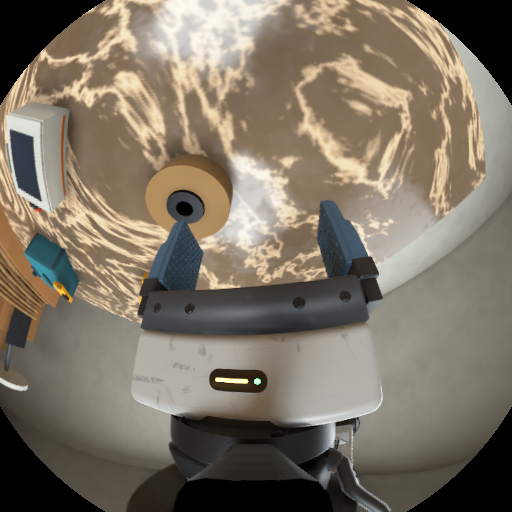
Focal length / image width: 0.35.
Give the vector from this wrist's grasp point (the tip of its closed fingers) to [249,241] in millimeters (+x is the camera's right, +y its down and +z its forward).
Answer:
(-9, -4, 159)

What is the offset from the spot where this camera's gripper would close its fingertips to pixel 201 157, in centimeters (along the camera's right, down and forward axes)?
(-5.9, -9.0, 4.3)

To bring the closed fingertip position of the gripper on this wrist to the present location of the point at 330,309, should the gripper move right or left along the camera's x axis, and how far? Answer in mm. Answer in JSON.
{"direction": "right", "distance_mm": 28}

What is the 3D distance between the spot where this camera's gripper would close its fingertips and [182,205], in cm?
12.4

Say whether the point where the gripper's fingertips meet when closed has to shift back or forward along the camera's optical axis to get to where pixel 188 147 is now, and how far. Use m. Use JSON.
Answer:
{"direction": "forward", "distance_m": 0.037}

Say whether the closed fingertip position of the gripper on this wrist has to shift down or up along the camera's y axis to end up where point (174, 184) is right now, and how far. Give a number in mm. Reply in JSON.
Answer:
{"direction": "up", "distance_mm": 57}

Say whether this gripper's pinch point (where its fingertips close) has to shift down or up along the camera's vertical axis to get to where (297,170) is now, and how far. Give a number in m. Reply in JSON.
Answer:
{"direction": "up", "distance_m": 0.082}

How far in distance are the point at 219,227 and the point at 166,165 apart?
100 mm

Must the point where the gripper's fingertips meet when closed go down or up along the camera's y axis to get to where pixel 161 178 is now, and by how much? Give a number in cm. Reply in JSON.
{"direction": "up", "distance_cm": 6.3}

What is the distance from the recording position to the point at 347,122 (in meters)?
0.14

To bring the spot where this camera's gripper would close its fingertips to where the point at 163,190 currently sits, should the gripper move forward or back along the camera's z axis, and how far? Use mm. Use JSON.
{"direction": "forward", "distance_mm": 42}

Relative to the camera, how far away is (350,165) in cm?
18.0

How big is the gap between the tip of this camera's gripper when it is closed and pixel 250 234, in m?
0.15

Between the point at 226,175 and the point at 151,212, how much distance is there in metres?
0.10

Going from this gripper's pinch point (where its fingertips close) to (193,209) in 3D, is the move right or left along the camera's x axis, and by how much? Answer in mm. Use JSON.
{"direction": "left", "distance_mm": 70}

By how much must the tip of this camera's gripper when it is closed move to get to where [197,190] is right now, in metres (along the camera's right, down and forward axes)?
(-0.061, -0.050, 0.046)

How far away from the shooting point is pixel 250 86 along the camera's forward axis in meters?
0.12

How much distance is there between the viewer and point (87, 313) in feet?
6.36

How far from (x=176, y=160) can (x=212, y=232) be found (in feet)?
0.33

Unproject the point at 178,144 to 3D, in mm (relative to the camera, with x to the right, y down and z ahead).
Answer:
(-88, -126, 162)
